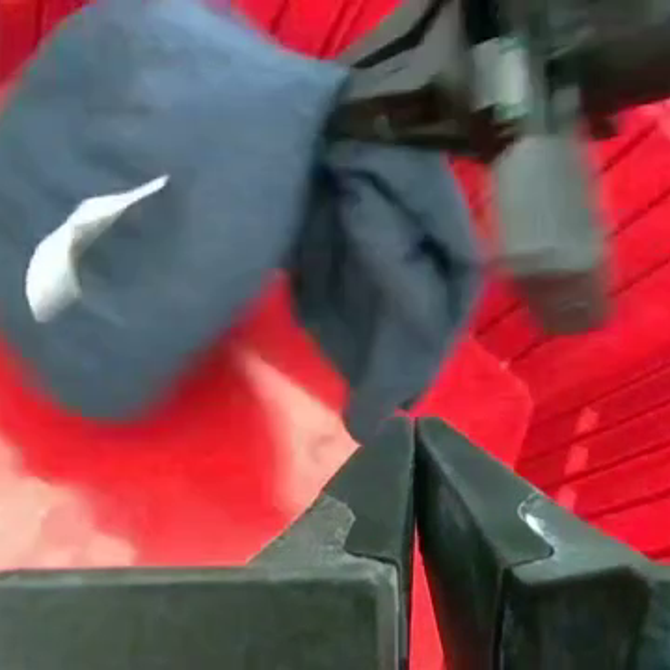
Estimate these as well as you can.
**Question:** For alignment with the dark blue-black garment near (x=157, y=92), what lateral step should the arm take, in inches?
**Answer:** left by 3.1 inches

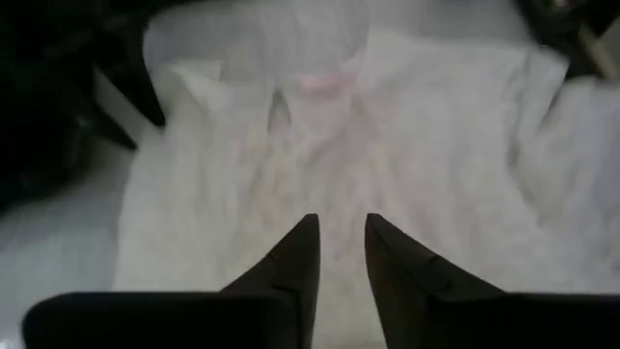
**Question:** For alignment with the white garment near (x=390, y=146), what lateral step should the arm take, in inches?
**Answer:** right by 1.8 inches

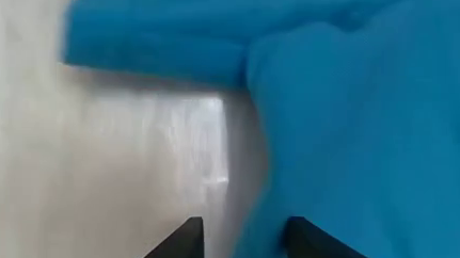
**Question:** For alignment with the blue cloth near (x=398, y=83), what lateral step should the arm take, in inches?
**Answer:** right by 2.4 inches

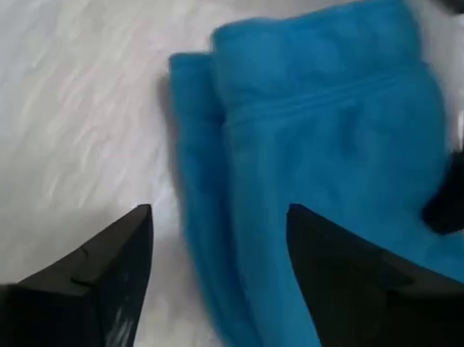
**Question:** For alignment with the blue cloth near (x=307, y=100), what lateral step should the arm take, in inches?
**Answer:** right by 1.9 inches

